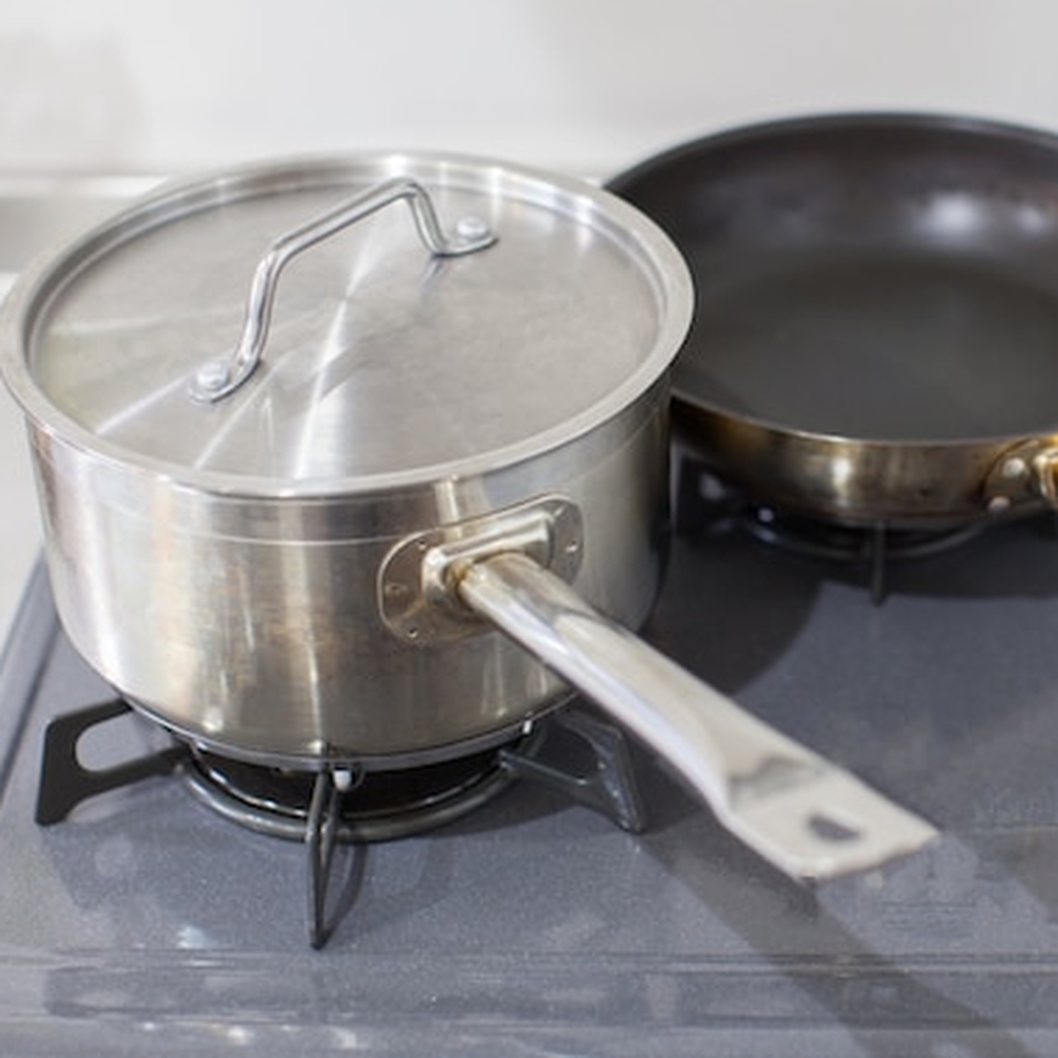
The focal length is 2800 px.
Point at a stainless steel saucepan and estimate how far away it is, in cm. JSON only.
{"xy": [383, 481], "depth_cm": 77.8}
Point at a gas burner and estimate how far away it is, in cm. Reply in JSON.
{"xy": [350, 788], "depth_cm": 87.3}
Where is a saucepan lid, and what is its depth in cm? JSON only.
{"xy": [344, 322], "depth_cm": 85.3}
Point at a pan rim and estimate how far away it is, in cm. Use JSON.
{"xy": [995, 132], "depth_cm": 106.8}
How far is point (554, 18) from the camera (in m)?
1.113
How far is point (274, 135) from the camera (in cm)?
114.2
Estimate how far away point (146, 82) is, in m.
1.125
